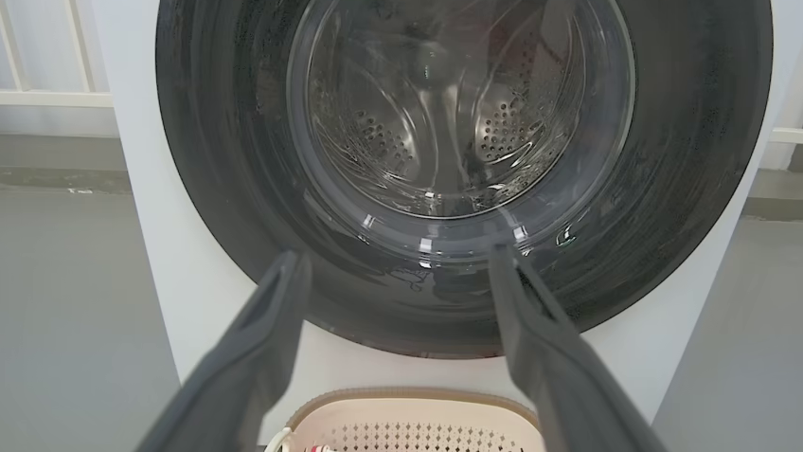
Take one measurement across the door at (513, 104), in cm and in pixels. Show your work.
Real size ≈ 45.4 cm
Edge pixels: (160, 104), (764, 104)
Size in pixels = 764 - 160 = 604 px
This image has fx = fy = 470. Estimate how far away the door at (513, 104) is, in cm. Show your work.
Depth = focal length * real size / size in pixels = 470 * 45.4 / 604 = 35.3 cm
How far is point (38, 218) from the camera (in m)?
1.068
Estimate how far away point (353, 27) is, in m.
0.383
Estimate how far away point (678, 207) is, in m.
0.388
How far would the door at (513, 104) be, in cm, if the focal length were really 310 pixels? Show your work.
Depth = focal length * real size / size in pixels = 310 * 45.4 / 604 = 23.3 cm
